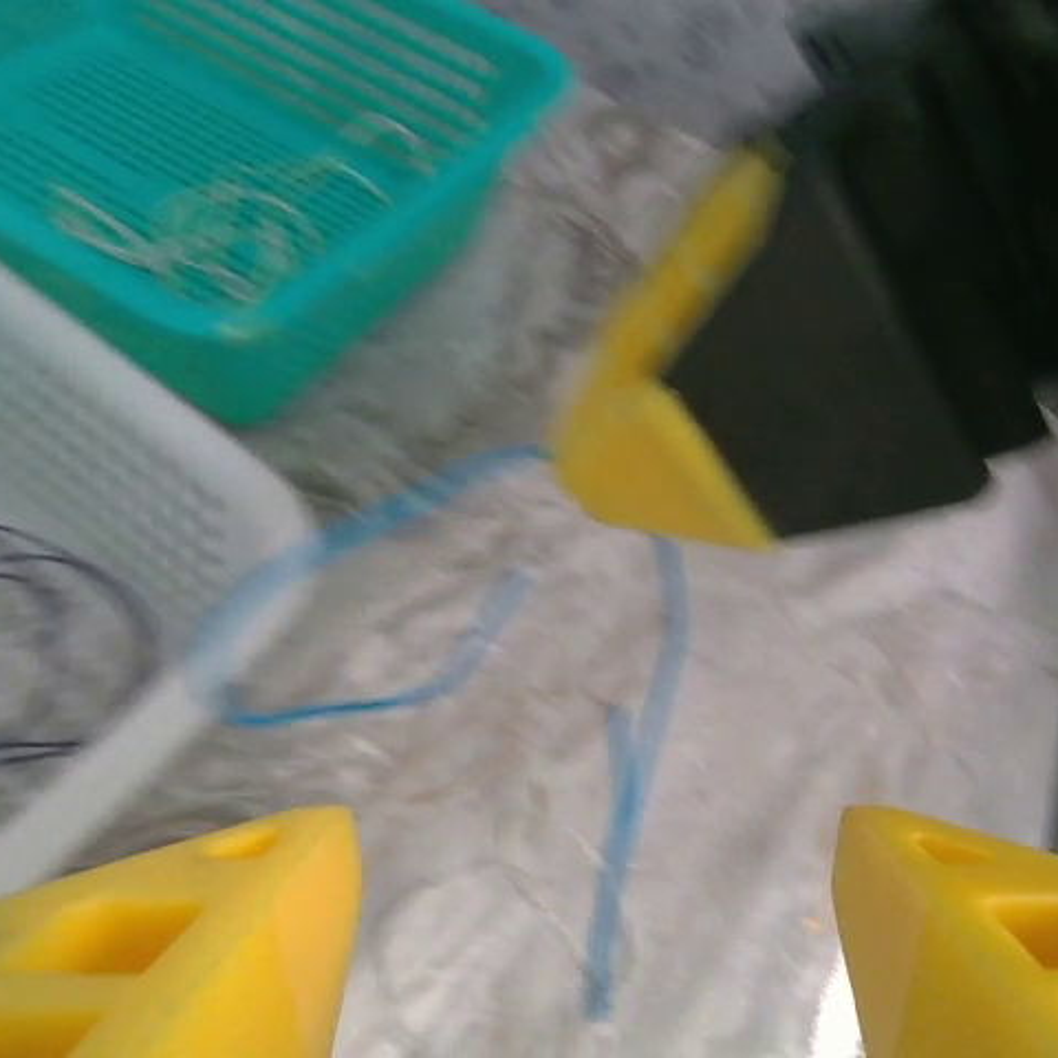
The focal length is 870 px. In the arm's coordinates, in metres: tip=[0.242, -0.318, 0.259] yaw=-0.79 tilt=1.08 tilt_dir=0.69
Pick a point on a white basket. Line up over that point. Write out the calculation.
White basket: pixel (47, 435)
Spot straight below the gripper: (474, 1052)
Offset right in the image ≈ -0.173 m
Offset up in the image ≈ 0.182 m
Image right, in the arm's axes = (cos(yaw), sin(yaw)) = (cos(-0.79), sin(-0.79)) = (0.704, -0.710)
Image up, in the arm's axes = (-sin(yaw), cos(yaw)) = (0.710, 0.704)
Move = offset right * image right + offset up * image up = -0.173 * (0.704, -0.710) + 0.182 * (0.710, 0.704) = (0.007, 0.251) m
Target = tip + move = (0.242, -0.318) + (0.007, 0.251) = (0.249, -0.067) m
Distance to move = sqrt(0.007^2 + 0.251^2) = 0.251 m
Lined up already (within 0.02 m)? 0.251 >= 0.02, so no
